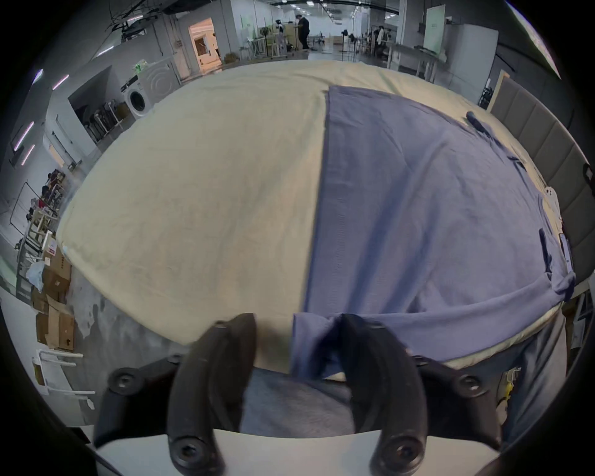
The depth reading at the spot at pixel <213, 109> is 27.3 centimetres.
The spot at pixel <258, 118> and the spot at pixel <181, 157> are 12.8 centimetres apart.
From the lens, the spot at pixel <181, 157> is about 20.0 centimetres away.
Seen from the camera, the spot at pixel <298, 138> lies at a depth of 18.9 centimetres.
